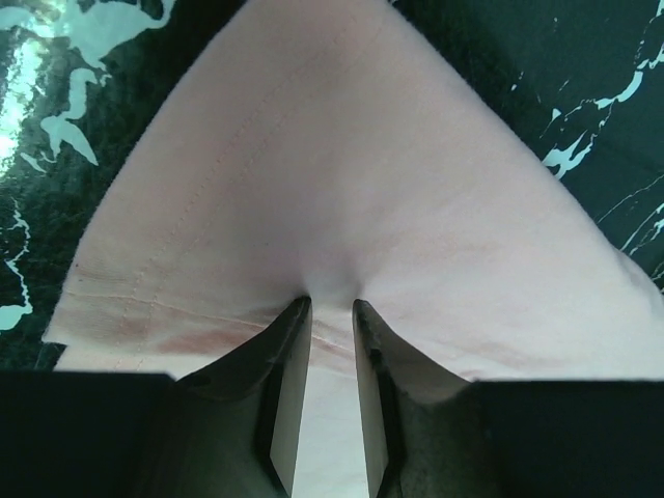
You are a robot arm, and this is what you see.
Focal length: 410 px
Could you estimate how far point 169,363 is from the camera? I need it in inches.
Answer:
Point 169,363 is at a depth of 5.8 in.
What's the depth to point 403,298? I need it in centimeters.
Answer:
The range from the camera to point 403,298 is 16.3 cm.
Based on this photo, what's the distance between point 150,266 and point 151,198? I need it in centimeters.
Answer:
A straight line from point 150,266 to point 151,198 would be 2.3 cm long.
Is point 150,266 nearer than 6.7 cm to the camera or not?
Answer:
no
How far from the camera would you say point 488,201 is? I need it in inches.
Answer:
From the viewpoint of this photo, point 488,201 is 5.7 in away.
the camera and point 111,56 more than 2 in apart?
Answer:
yes
